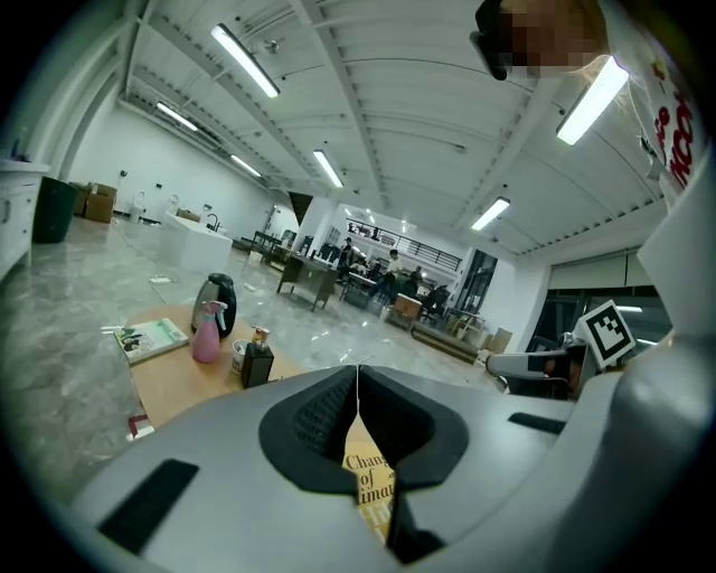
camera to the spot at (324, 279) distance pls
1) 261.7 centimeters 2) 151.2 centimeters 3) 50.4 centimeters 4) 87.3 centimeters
1) 261.7 centimeters
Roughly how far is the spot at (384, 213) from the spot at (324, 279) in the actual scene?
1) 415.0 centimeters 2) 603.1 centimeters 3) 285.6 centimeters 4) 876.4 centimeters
3) 285.6 centimeters
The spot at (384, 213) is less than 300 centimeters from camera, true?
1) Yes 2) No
2) No
